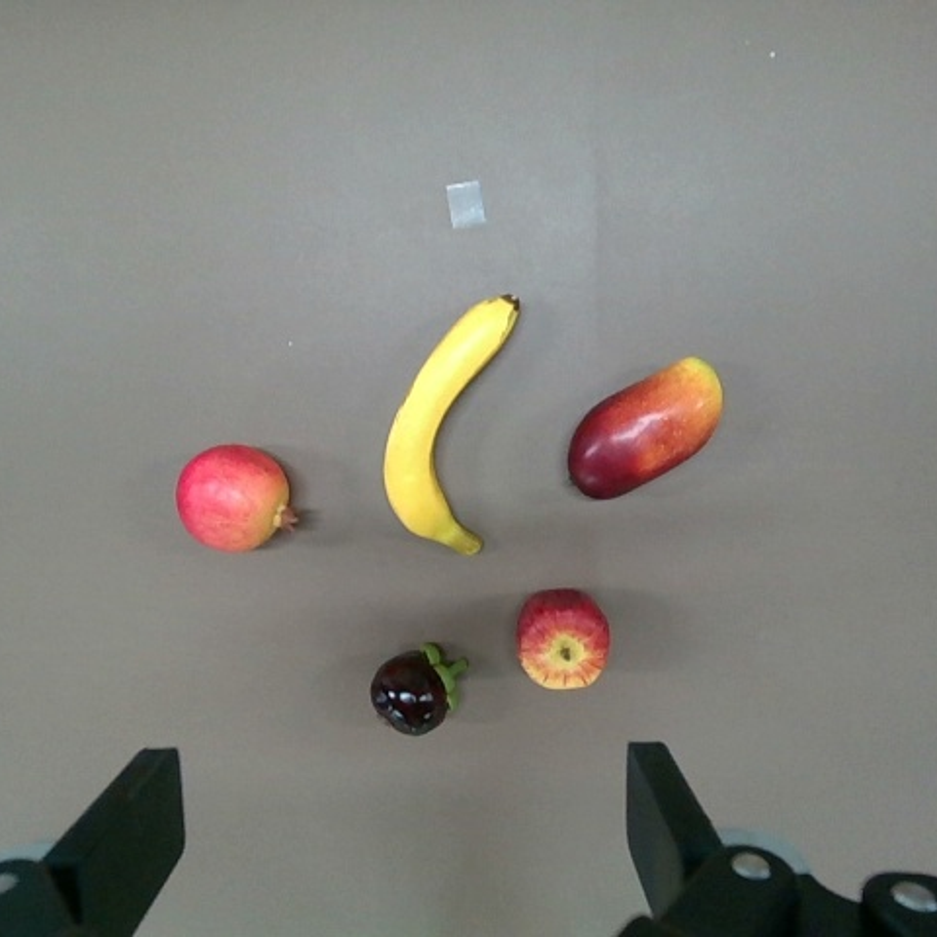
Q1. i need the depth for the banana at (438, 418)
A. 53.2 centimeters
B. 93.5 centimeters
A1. A

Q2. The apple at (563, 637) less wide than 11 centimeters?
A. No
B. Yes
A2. B

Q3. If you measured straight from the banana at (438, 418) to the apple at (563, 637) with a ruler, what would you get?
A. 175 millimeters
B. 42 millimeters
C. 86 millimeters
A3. A

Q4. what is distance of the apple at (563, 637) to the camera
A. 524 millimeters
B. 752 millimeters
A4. A

